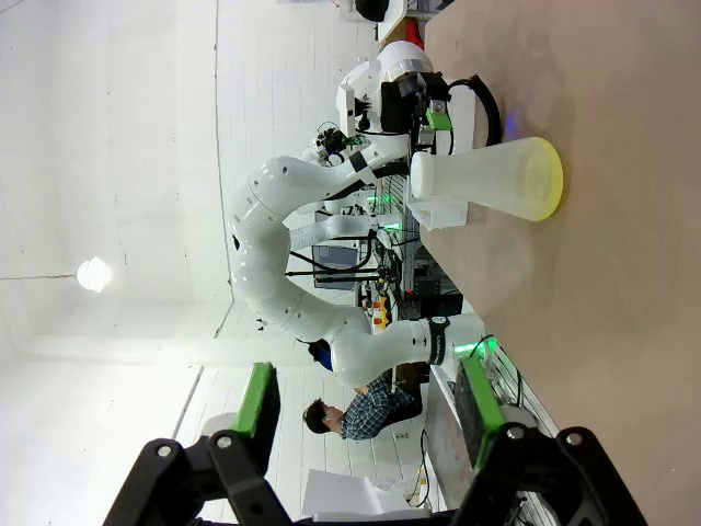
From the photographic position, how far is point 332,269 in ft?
7.757

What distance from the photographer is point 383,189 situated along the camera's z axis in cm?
257.2

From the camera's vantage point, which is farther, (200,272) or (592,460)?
(200,272)

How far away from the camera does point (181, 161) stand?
12.869 ft

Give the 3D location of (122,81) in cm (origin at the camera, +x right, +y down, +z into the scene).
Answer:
(-248.6, -201.3, 342.4)

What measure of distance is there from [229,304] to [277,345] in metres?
0.969

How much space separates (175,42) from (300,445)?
4.076 m

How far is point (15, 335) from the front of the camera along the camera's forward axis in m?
3.333

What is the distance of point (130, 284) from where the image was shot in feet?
13.806

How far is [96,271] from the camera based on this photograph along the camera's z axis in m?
2.688

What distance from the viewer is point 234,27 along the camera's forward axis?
3533 millimetres

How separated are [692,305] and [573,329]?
18.0 centimetres

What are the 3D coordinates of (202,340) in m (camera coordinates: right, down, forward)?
(-1.609, 0.765, 3.975)

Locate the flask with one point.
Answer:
(487, 175)

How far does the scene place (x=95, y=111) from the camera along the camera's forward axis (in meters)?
3.439

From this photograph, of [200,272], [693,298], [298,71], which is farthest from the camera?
[200,272]

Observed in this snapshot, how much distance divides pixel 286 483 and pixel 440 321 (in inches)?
81.07

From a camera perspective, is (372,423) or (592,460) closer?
(592,460)
